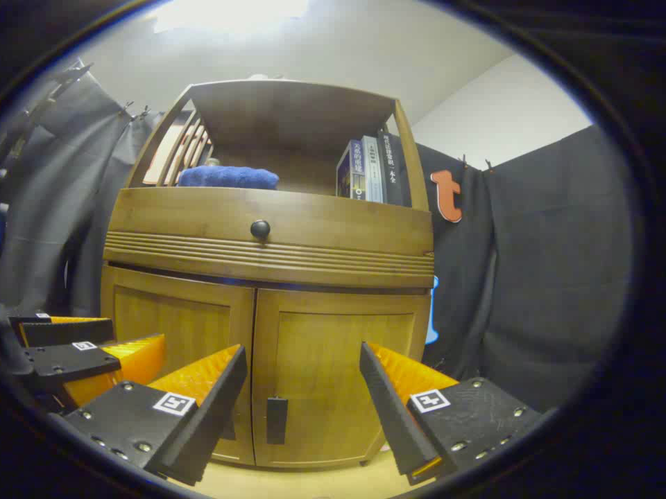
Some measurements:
Seen from the camera, point (259, 193) lies at a depth of 11.2 in.
The estimated depth of point (395, 168) from the camera is 18.3 in.
Point (319, 213) appears at a camera distance of 11.8 in.
Measured from the camera, point (339, 407) is 10.0 in away.
Looking at point (350, 353) and point (169, 183), the camera sits closer to point (350, 353).
The distance between the lens and point (264, 283) is 10.6 in.
Point (319, 213) lies at a distance from point (264, 283) of about 5.1 in.
